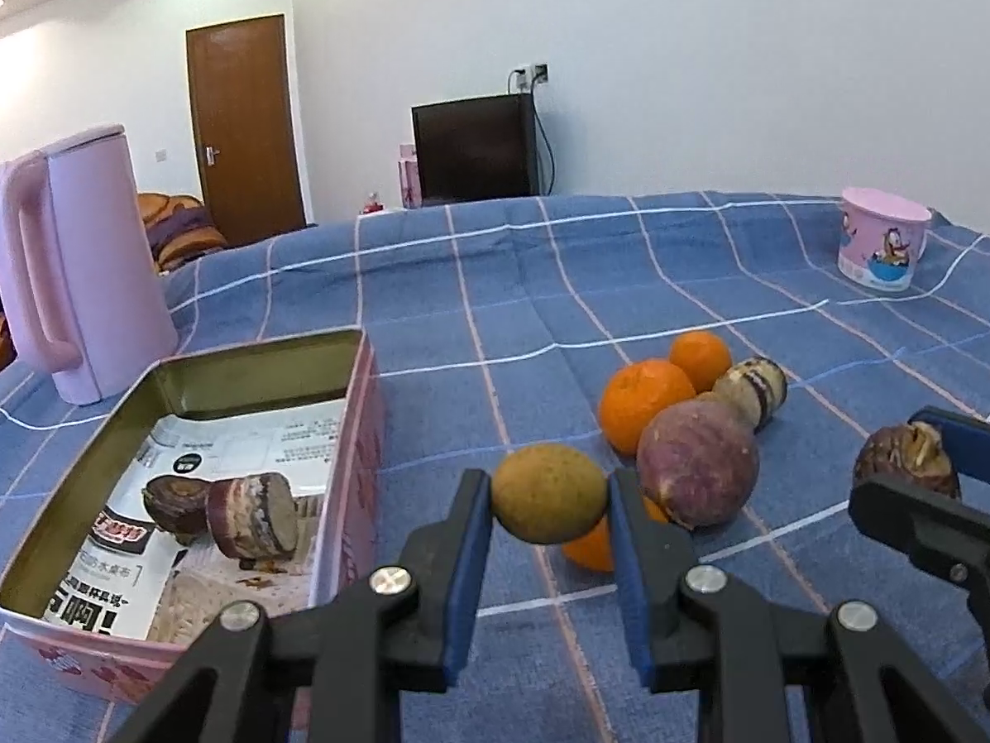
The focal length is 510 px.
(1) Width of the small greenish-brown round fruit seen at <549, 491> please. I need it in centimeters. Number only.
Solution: 2.6
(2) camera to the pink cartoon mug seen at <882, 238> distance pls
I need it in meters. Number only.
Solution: 0.397
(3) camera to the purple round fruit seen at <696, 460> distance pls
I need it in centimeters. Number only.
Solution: 17.2
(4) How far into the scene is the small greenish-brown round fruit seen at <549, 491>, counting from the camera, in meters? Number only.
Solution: 0.107
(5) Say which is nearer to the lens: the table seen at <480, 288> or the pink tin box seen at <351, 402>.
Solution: pink tin box
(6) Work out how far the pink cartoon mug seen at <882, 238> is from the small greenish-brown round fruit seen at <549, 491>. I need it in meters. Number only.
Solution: 0.454
